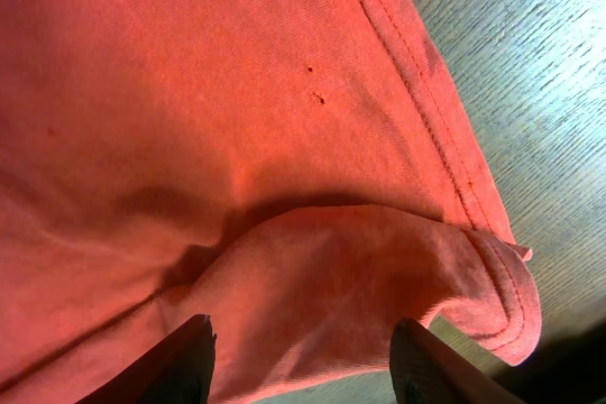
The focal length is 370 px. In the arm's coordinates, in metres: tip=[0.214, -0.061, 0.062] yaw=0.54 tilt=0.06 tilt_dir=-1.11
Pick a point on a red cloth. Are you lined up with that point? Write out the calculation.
Red cloth: pixel (217, 162)
Where the gripper would land: (303, 234)
Error right in the picture ≈ -0.036 m
Error up in the picture ≈ 0.019 m
Picture right, in the arm's axes = (cos(yaw), sin(yaw)) = (cos(0.54), sin(0.54)) = (0.858, 0.514)
Picture up, in the arm's axes = (-sin(yaw), cos(yaw)) = (-0.514, 0.858)
Move = error right × picture right + error up × picture up = -0.036 × (0.858, 0.514) + 0.019 × (-0.514, 0.858) = (-0.041, -0.002) m
Goal = tip + move = (0.214, -0.061) + (-0.041, -0.002) = (0.173, -0.063) m
Distance to move = √((-0.041)² + (-0.002)²) = 0.041 m
Lined up (within 0.02 m)? 0.041 ≥ 0.02, so no
